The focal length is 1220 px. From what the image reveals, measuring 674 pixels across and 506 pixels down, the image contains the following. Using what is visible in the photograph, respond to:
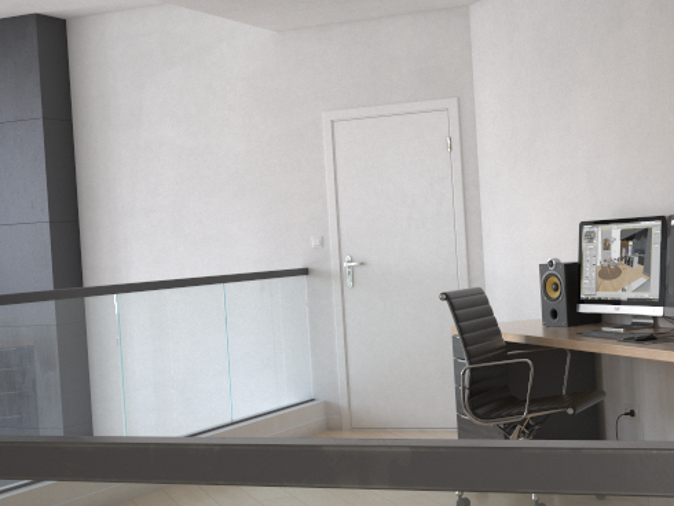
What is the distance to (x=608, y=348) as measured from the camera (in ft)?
16.6

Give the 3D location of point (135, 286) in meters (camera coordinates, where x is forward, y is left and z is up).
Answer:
(6.61, 1.06, -0.18)

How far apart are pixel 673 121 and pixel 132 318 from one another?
300 centimetres

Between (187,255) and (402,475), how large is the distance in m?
7.45

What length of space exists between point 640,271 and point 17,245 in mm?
5015

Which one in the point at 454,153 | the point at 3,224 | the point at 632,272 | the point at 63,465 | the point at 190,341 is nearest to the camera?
the point at 63,465

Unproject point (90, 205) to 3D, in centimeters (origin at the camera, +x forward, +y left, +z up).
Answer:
(910, 179, 34)

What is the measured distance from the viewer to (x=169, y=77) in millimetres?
8743

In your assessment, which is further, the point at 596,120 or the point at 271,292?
the point at 271,292

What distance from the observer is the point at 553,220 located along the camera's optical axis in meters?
6.74

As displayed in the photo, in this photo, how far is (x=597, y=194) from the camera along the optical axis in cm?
626

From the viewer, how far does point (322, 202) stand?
8.21 meters

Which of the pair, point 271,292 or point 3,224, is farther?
point 3,224

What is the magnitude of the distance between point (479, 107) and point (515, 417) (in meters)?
2.80

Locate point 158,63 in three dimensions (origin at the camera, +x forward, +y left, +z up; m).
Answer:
(8.78, 1.25, 1.33)

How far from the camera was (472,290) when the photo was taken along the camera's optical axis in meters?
5.80

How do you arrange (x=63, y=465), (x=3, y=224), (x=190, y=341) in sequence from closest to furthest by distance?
(x=63, y=465) < (x=190, y=341) < (x=3, y=224)

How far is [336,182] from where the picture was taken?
8.16 meters

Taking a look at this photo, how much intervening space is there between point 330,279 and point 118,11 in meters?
2.54

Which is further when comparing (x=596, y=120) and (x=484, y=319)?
(x=596, y=120)

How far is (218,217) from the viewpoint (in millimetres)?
8599

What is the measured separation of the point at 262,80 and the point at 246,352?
196 cm

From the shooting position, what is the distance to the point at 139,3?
342 inches
